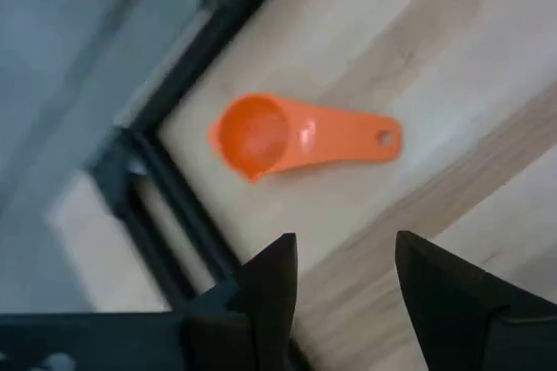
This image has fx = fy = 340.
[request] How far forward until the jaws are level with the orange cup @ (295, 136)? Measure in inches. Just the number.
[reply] 5.2
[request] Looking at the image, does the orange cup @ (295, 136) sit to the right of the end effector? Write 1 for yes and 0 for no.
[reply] 0
